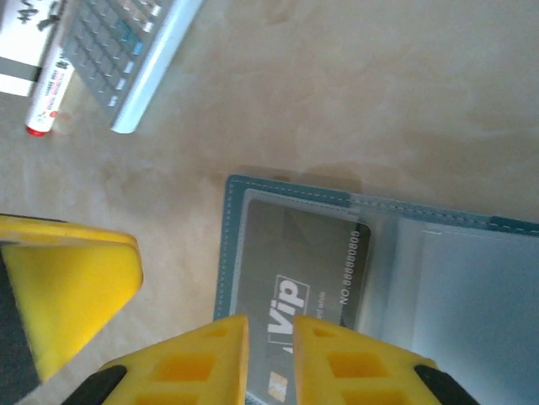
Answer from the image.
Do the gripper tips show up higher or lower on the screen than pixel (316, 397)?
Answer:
The gripper tips are higher in the picture.
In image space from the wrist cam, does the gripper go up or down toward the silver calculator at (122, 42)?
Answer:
Should be up.
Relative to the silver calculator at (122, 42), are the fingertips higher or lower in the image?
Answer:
The fingertips are lower in the image.
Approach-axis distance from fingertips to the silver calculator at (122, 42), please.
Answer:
12.3 centimeters ahead.
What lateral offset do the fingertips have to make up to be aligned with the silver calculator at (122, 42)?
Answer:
7.7 centimeters left, approximately.
